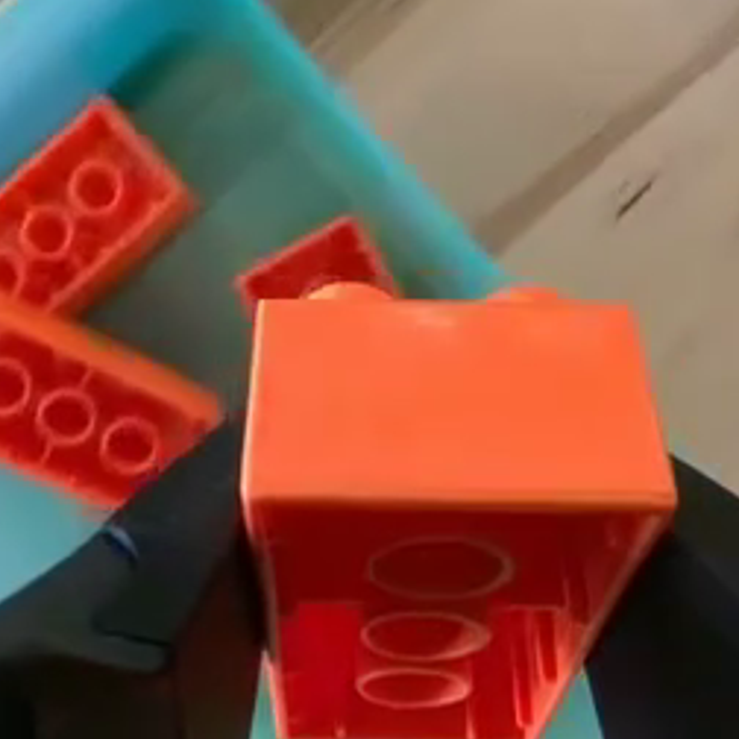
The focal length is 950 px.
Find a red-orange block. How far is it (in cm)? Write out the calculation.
Location: (456, 479)
Opposite edges: (243, 512), (666, 523)
Apparent size = √((666 - 243)² + (523 - 512)²) = 423 px
Actual size ≈ 3.2 cm
Distance = focal length · actual size / apparent size = 950 · 3.2 / 423 = 7.2 cm
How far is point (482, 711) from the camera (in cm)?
9.7
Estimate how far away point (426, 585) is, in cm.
7.8
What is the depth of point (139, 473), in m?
0.22
